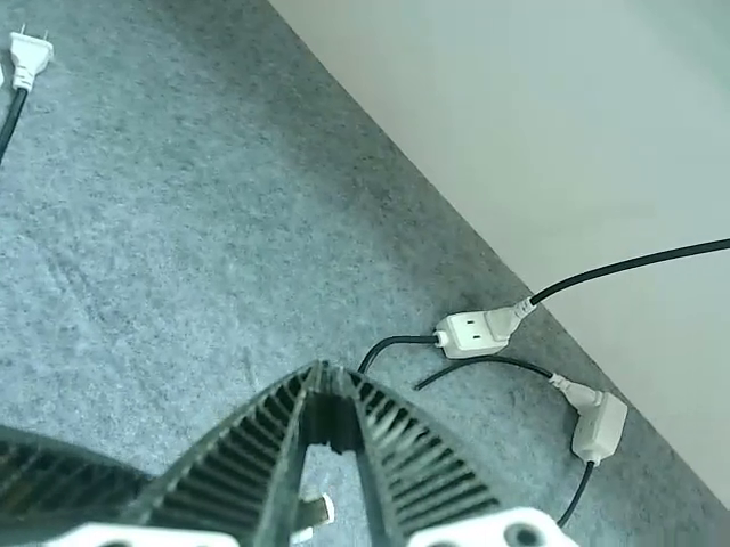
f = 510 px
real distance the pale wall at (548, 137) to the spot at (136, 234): 28.6 cm
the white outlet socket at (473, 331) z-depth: 34.6 cm
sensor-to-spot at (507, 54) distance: 36.8 cm
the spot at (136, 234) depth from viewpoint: 28.6 cm
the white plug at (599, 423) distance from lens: 35.7 cm
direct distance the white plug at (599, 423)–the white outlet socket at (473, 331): 11.0 cm
